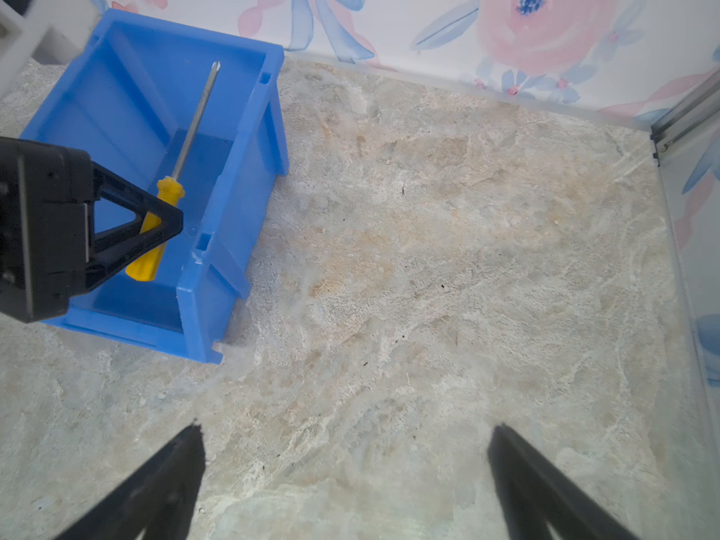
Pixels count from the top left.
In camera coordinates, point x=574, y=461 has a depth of 0.28 m.
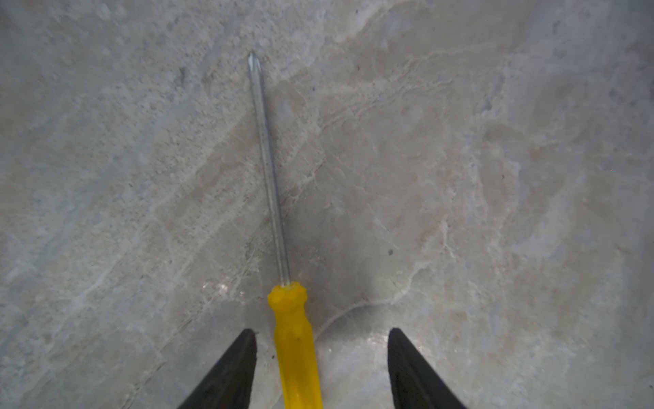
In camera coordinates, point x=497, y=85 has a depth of 0.10 m.
